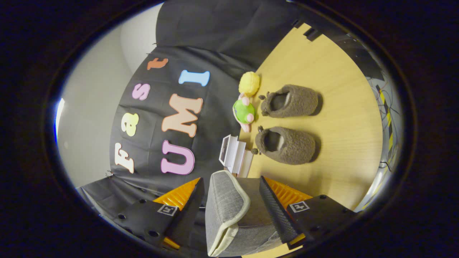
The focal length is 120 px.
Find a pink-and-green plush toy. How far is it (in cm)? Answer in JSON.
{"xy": [242, 106], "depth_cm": 58.3}
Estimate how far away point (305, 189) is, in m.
0.189
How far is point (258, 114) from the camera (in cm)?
59.0
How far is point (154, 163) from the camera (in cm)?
87.6
